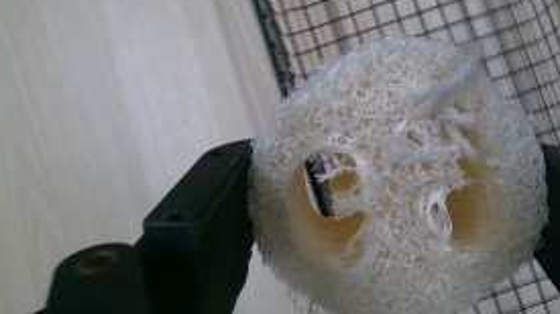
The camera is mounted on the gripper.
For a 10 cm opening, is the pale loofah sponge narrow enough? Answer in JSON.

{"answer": true}

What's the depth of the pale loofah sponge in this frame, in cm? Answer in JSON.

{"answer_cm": 8.1}

